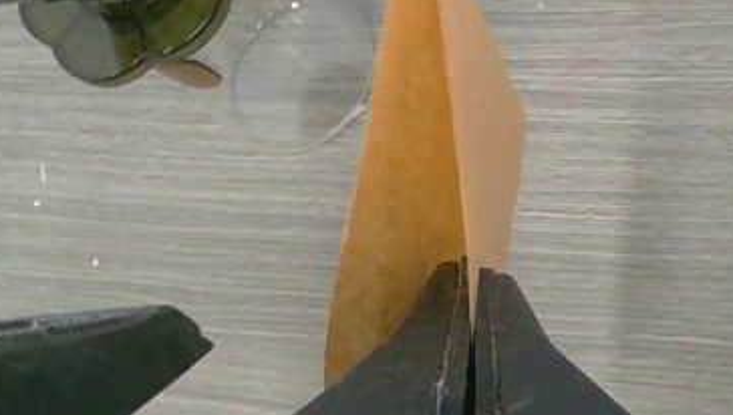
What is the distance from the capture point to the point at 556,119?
0.406 metres

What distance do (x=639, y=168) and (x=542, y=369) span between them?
30.9 centimetres

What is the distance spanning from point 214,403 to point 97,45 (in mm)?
193

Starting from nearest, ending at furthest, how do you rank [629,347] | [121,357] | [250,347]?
[121,357]
[629,347]
[250,347]

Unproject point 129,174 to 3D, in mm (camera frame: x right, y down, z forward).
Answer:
(-127, -18, 497)

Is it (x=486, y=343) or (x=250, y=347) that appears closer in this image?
(x=486, y=343)

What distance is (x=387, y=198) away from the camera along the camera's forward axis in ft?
0.383

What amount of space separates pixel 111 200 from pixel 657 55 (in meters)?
0.300

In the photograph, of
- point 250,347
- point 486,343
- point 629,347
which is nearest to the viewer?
point 486,343

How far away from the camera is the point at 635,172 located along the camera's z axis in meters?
0.386

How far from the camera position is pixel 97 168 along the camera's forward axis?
0.506 m

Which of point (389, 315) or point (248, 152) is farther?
point (248, 152)

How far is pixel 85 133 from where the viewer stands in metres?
0.515

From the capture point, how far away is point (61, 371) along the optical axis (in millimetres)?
192

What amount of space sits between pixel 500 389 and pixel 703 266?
0.304 m

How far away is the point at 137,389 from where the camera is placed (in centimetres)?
20.4

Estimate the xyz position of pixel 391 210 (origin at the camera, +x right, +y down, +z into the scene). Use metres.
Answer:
(0.004, 0.000, 0.117)

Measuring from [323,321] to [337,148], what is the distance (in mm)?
87

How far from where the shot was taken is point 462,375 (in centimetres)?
9.8

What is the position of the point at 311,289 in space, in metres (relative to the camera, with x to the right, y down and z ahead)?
(-0.026, 0.040, 0.439)

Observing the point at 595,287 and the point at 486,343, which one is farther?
the point at 595,287

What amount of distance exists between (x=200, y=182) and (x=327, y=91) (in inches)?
3.30

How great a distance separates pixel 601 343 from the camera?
37.7 centimetres
